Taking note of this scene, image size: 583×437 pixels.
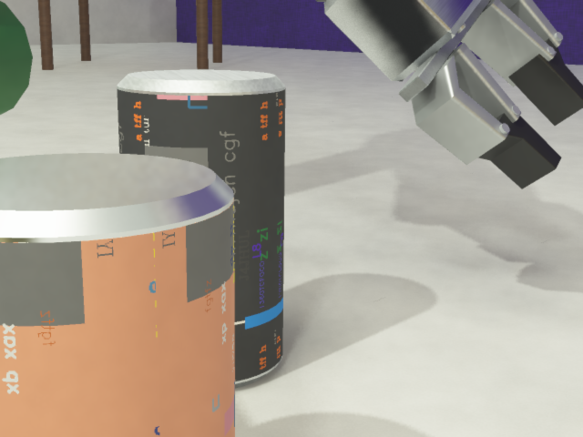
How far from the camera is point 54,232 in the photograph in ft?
0.51

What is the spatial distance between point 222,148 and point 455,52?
125 millimetres

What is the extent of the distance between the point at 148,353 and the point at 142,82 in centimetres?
16.4

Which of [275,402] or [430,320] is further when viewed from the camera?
[430,320]

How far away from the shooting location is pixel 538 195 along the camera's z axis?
70.1cm

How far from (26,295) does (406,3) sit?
25.0 cm

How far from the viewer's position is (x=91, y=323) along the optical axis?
0.16 metres

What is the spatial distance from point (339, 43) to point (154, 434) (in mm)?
3101

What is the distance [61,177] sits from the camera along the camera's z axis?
0.19 meters

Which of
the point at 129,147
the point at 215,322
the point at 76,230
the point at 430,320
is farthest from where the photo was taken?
the point at 430,320

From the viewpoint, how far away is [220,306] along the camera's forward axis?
183 mm

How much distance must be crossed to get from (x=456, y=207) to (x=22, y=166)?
493 mm

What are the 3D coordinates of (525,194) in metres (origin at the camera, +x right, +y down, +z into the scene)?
(0.196, -0.020, 0.704)

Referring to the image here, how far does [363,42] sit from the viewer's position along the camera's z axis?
384mm

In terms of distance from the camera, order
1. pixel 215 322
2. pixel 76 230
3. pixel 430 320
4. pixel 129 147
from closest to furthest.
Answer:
pixel 76 230
pixel 215 322
pixel 129 147
pixel 430 320

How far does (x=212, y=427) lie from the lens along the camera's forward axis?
18.6cm

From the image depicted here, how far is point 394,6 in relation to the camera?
1.194 feet

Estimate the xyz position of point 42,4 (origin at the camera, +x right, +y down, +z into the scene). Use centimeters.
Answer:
(-59.6, -51.3, 200.9)

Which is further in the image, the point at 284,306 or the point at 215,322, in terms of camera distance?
the point at 284,306

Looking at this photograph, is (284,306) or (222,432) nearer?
(222,432)

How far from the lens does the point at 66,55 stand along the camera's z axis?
266.0 cm

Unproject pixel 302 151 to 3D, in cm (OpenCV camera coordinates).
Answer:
(1.2, -7.2, 90.5)
